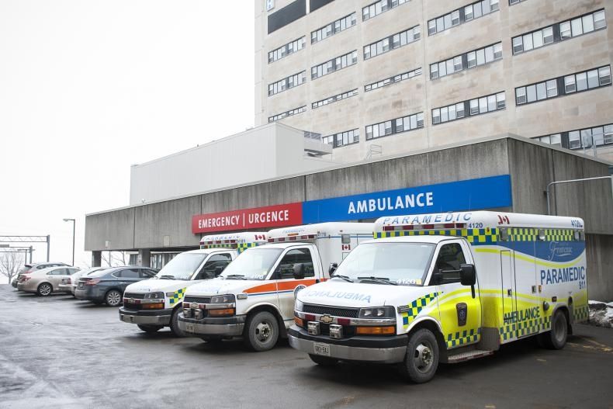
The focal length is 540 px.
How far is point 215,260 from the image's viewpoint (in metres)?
13.6

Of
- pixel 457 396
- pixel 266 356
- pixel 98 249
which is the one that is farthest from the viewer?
pixel 98 249

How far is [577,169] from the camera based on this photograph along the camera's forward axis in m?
18.5

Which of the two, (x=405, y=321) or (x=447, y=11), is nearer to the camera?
(x=405, y=321)

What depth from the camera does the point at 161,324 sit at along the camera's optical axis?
40.8ft

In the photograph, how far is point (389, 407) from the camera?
21.3ft

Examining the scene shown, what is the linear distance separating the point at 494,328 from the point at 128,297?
334 inches

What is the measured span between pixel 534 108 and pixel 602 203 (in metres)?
17.7

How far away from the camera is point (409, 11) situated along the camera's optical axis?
144ft

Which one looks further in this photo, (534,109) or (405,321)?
(534,109)

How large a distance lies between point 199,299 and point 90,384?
3.09 metres

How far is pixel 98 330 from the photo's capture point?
566 inches

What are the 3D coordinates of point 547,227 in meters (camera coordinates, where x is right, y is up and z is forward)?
(4.62, -0.45, 10.36)

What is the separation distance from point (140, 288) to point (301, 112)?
43.0 m

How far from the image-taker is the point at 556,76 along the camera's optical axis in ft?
114

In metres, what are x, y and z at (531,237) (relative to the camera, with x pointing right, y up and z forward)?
(4.09, -0.61, 9.81)

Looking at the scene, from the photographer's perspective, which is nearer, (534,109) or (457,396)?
(457,396)

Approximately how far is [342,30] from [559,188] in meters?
36.7

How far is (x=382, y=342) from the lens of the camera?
722 cm

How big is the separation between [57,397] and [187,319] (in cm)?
377

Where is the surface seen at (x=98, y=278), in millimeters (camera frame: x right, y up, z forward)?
(-8206, -2903, 21281)

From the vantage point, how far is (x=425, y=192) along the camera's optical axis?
677 inches

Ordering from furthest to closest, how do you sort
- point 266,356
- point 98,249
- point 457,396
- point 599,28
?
point 98,249 → point 599,28 → point 266,356 → point 457,396
